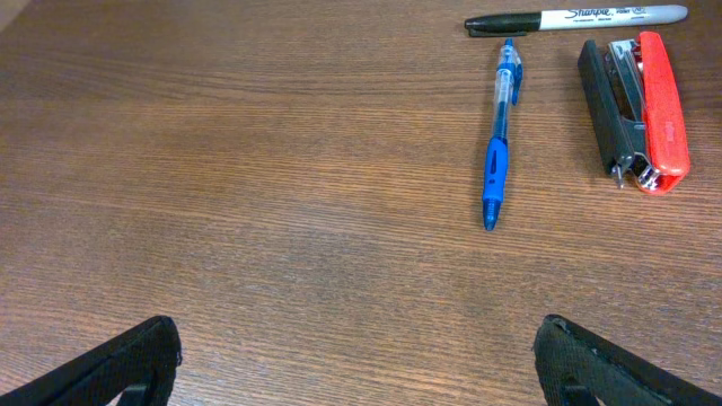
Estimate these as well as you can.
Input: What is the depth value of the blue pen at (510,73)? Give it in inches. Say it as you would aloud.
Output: nine inches
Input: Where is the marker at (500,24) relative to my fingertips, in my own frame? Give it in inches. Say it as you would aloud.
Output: right four inches, up three inches, forward nine inches
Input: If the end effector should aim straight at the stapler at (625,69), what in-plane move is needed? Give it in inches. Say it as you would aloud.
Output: right six inches, up two inches
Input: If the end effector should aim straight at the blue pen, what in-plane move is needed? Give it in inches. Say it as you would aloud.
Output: right four inches, up two inches
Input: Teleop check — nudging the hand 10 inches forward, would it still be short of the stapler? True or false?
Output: false
